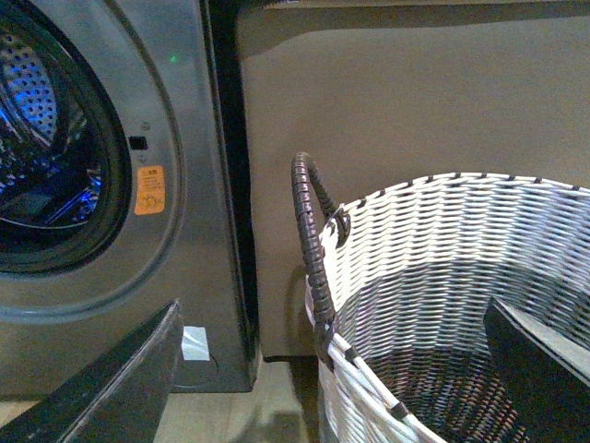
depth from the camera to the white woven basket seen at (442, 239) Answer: 17.9in
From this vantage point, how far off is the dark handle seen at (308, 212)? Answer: 8.4in
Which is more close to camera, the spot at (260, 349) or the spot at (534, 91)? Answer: the spot at (534, 91)
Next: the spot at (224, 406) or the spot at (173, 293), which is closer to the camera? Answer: the spot at (173, 293)
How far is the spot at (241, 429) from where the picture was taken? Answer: 24.0in
